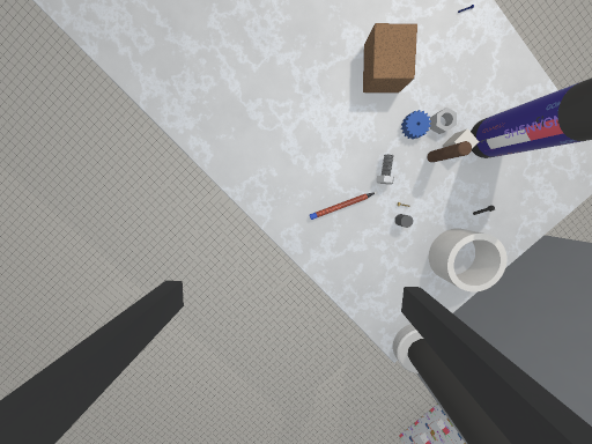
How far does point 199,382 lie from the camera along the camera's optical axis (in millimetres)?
1244

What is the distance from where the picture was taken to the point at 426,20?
346 millimetres

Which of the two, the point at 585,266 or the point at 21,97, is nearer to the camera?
the point at 585,266

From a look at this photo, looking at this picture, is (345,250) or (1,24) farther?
(1,24)

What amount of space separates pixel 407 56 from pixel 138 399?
73.86 inches

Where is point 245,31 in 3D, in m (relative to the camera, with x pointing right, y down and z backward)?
(-0.078, -0.294, -0.341)

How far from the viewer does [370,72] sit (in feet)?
1.05

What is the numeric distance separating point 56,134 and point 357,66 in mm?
1441

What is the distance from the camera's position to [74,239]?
1121 millimetres

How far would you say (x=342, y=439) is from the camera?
1321mm

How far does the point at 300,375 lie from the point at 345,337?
0.34 m

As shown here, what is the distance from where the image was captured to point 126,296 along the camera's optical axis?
1.17m

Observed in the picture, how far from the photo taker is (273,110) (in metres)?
0.36

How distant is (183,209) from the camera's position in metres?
1.12

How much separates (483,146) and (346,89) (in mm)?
236

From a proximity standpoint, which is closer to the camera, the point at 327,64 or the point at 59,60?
the point at 327,64

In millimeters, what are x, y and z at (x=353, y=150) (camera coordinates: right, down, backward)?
(96, -119, -369)
